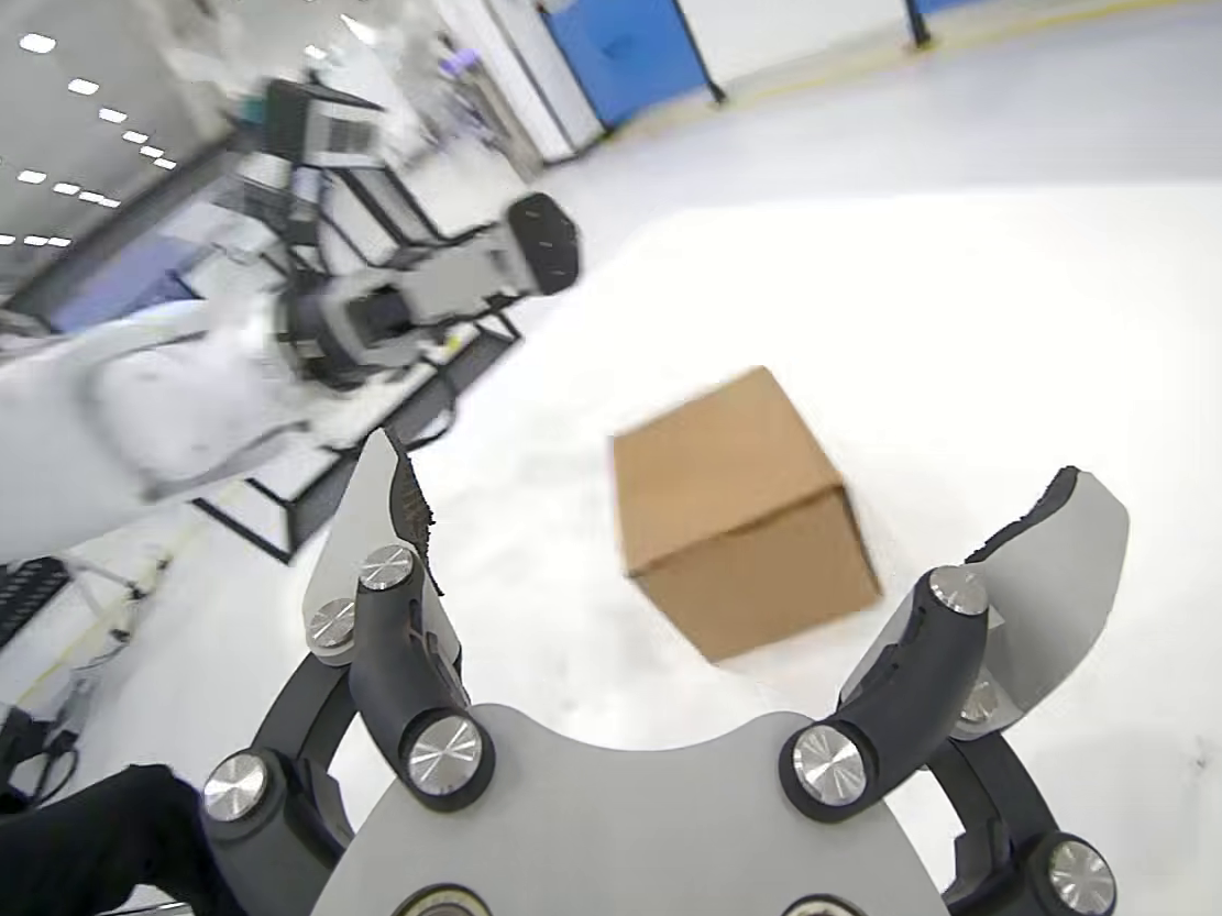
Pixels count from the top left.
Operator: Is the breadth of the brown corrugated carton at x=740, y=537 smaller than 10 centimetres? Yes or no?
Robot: Yes.
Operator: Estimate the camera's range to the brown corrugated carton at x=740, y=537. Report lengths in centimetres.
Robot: 18.4
